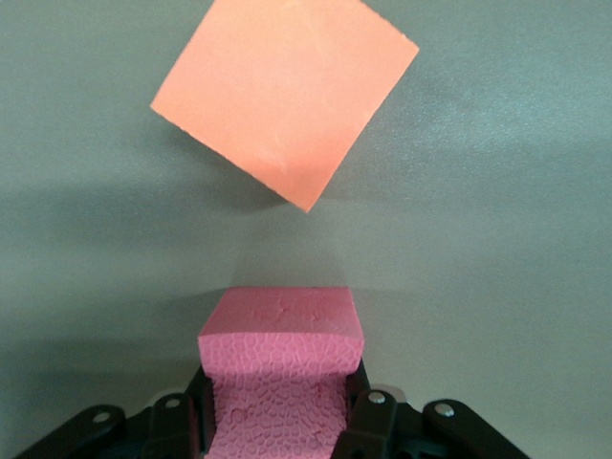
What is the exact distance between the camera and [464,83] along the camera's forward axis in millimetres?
169

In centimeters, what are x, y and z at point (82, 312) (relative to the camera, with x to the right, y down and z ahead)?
(-11.5, 4.1, 18.7)

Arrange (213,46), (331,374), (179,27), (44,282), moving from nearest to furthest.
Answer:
(213,46) → (331,374) → (179,27) → (44,282)

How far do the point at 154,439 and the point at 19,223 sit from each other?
147mm

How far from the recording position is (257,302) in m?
0.161

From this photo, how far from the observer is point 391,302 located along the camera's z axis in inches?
7.34

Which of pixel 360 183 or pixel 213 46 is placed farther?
pixel 360 183

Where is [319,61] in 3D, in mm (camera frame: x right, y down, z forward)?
(4, -51, 111)

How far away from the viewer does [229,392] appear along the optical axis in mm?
130

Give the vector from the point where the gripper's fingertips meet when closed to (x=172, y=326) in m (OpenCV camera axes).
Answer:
(-0.058, -0.011, 0.023)

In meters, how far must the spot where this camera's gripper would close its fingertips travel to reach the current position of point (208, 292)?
0.053

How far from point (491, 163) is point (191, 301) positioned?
0.526 ft

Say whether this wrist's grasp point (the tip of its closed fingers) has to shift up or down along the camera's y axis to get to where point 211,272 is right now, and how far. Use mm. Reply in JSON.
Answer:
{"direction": "up", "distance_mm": 39}

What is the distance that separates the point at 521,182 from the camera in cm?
17.6

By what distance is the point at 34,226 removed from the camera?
0.591 ft

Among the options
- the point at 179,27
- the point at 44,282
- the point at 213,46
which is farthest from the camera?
the point at 44,282

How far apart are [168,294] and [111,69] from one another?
10.8cm

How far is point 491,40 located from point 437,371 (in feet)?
0.534

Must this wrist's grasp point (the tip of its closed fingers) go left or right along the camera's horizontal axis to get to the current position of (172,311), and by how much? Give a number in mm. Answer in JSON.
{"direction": "left", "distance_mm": 57}

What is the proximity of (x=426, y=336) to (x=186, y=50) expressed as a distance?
0.166 meters

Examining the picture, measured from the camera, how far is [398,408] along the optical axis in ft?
0.374

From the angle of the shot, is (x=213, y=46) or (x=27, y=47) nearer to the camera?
(x=213, y=46)

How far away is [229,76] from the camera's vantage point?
11.1 cm

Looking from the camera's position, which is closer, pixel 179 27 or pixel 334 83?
pixel 334 83

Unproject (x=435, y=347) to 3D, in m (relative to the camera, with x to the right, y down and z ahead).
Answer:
(0.066, 0.060, 0.191)

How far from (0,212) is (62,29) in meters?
0.092

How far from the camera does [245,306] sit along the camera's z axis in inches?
6.18
